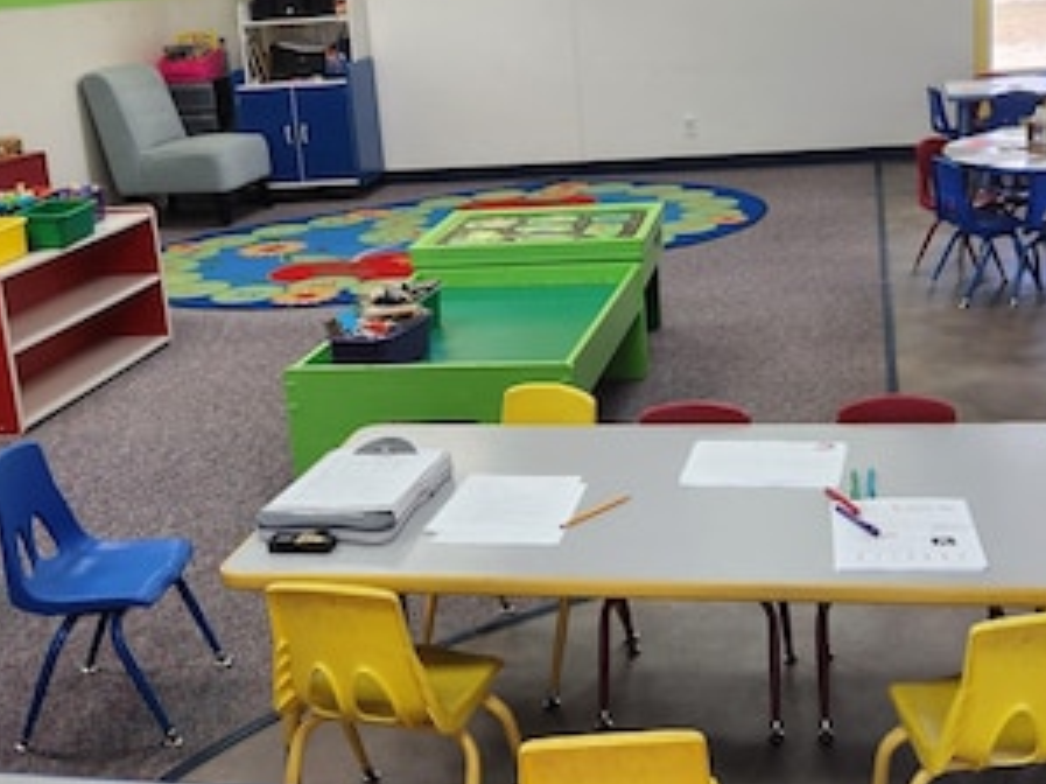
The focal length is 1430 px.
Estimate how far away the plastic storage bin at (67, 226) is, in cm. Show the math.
Edges: (24, 215), (100, 215)
Physical size ≈ 34.8 cm
Size in pixels = 100 - 24 = 76 px
Depth = focal length * physical size / size in pixels = 1430 * 34.8 / 76 = 654.8 cm
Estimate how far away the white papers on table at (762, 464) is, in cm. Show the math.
Edges: (684, 463), (845, 465)
Physical size ≈ 35.7 cm
Size in pixels = sqrt((845 - 684)^2 + (465 - 463)^2) = 161 px
Depth = focal length * physical size / size in pixels = 1430 * 35.7 / 161 = 317.1 cm
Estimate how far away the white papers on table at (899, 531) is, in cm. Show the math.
Edges: (831, 535), (979, 535)
Physical size ≈ 28.3 cm
Size in pixels = 979 - 831 = 148 px
Depth = focal length * physical size / size in pixels = 1430 * 28.3 / 148 = 273.4 cm
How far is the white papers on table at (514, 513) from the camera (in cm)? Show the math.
Edges: (438, 508), (577, 511)
Physical size ≈ 29.3 cm
Size in pixels = sqrt((577 - 438)^2 + (511 - 508)^2) = 139 px
Depth = focal length * physical size / size in pixels = 1430 * 29.3 / 139 = 301.4 cm
